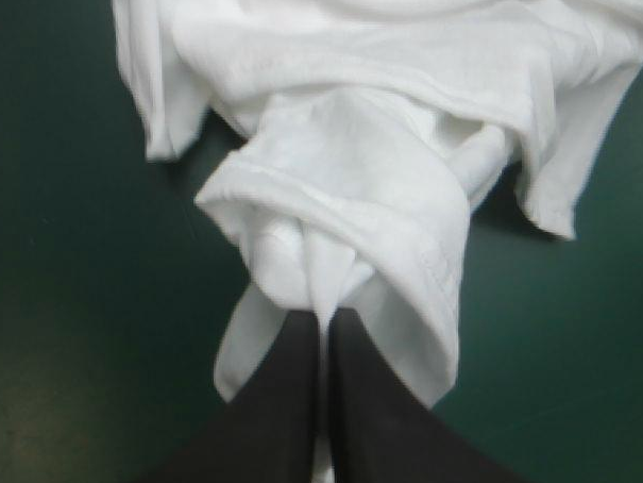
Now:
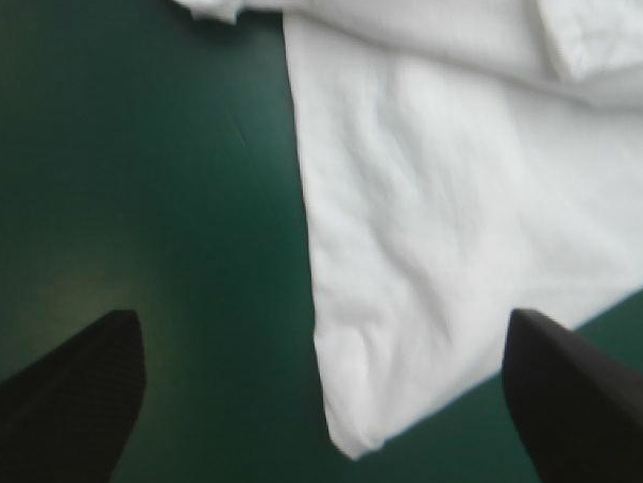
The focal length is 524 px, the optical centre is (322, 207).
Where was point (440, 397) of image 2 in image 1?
hidden
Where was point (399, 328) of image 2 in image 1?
hidden
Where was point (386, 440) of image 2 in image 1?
hidden
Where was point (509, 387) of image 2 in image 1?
on the gripper
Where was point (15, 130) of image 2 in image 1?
out of view
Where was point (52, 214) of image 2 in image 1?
out of view
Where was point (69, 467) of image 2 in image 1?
on the gripper
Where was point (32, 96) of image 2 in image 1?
out of view
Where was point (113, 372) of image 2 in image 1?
on the gripper
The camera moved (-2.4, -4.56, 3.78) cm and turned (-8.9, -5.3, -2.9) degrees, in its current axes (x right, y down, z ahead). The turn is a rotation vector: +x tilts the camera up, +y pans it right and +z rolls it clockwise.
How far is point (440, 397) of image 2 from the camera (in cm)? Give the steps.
Same point in image 1: hidden, so can't triangulate
Depth by eye ≈ 27.3 cm
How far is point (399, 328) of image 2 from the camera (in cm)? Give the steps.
Same point in image 1: hidden, so can't triangulate
Depth by eye ≈ 26.7 cm
